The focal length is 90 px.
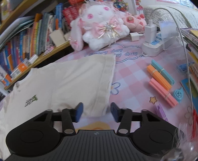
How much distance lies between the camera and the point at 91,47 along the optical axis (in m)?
0.286

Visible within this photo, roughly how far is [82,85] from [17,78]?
0.447m

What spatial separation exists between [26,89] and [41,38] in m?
0.251

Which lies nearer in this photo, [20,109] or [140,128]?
[140,128]

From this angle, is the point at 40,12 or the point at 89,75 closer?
the point at 89,75

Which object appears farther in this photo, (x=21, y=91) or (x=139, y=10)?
(x=21, y=91)

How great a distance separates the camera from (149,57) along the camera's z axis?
20.8cm

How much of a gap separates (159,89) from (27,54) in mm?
585

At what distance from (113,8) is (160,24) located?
0.162m

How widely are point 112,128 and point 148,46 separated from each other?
8.09 inches

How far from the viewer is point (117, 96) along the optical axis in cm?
17.6

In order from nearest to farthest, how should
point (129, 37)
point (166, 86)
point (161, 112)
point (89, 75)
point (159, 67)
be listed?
point (161, 112) < point (166, 86) < point (159, 67) < point (89, 75) < point (129, 37)

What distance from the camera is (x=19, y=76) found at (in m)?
0.389

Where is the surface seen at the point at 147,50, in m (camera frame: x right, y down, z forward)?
(0.136, -0.082, 0.203)

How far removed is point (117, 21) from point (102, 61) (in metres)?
0.148

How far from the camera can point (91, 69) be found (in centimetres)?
24.9

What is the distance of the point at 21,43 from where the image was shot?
1.072 ft

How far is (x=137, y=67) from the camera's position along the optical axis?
202 mm

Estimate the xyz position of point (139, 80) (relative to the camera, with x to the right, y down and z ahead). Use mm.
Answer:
(92, -4, 181)

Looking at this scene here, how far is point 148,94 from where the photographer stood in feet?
0.507

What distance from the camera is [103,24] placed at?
0.798 ft

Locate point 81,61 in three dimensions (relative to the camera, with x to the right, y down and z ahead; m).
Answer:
(-0.045, -0.067, 0.291)

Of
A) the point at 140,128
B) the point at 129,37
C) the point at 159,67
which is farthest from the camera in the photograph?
the point at 129,37
